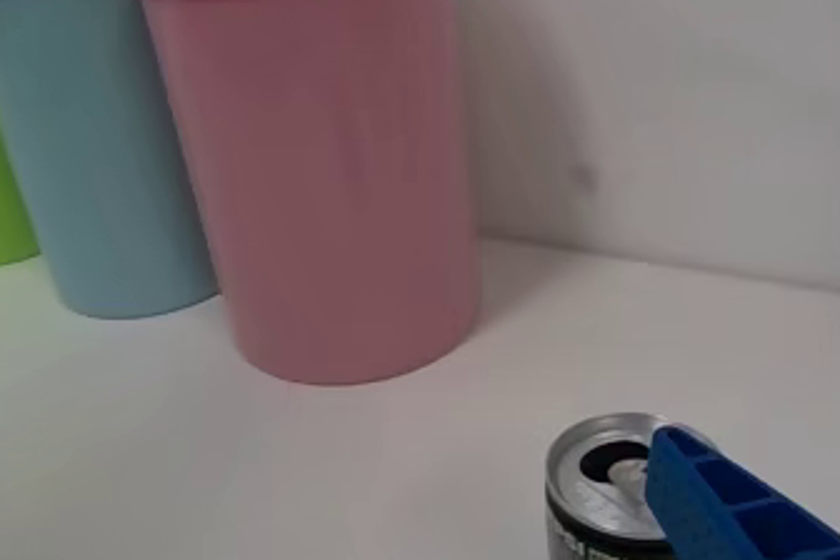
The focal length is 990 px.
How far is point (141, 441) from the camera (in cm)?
50.7
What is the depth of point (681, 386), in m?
0.470
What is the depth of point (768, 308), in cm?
51.3
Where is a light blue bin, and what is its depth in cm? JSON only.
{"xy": [73, 78], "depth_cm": 55.1}
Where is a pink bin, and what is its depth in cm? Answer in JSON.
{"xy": [318, 101], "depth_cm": 45.1}
